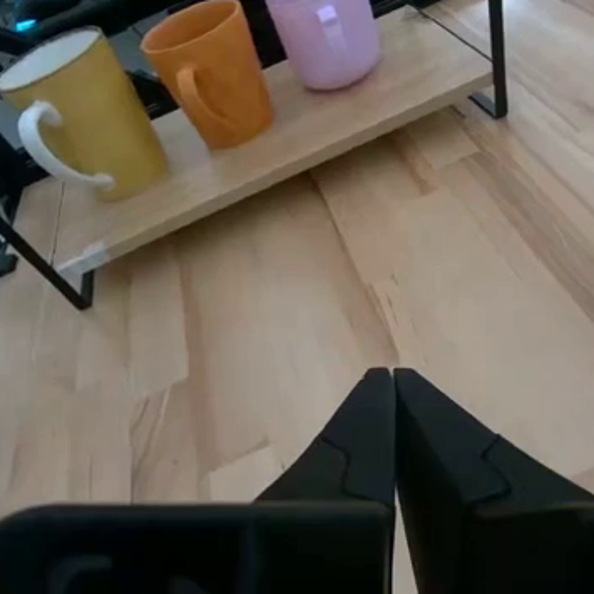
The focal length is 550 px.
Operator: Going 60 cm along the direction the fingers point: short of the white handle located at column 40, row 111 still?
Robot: no
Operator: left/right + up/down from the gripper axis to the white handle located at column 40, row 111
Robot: left by 23.7 cm and up by 4.5 cm
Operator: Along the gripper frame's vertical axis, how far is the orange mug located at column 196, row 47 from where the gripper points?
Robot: up by 8.9 cm
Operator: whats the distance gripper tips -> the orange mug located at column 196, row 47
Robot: approx. 38.9 cm
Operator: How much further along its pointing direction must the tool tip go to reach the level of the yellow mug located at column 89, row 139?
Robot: approx. 35.5 cm
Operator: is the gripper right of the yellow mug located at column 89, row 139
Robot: yes
